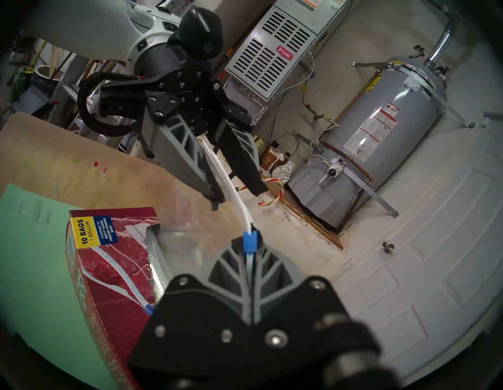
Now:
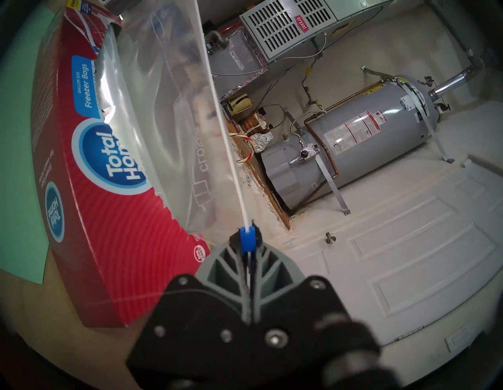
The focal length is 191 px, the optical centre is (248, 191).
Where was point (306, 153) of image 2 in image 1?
[334, 171]
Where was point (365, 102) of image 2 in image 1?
[371, 99]
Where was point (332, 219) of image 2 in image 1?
[382, 226]
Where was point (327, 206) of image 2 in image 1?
[371, 213]
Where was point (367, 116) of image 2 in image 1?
[378, 111]
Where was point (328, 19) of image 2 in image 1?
[307, 38]
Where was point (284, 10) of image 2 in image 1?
[263, 47]
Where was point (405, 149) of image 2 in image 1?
[426, 128]
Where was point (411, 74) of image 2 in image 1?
[401, 51]
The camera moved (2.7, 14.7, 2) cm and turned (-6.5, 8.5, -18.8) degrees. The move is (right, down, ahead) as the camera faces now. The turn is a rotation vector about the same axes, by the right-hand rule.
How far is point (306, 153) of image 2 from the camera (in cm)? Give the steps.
Match in image 1: (334, 171)
Lens distortion: small
Corrected for the turn = (334, 171) rotated by (6.5, -8.5, 18.8) degrees = (308, 174)
Disparity in y = 174 - 153 = 21 px
Pixels from centre = 174 - 191 = -17 px
Depth = (focal length × move down - pixels from centre × move ahead) / disparity = (191 × 14.7 - (-17) × 2) / 21 = (2807.7 - (-34)) / 21 = 2841.7 / 21 = 135.3 cm
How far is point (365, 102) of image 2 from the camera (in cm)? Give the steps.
Match in image 1: (371, 99)
Lens distortion: too large to triangulate
Depth ≈ 135.7 cm
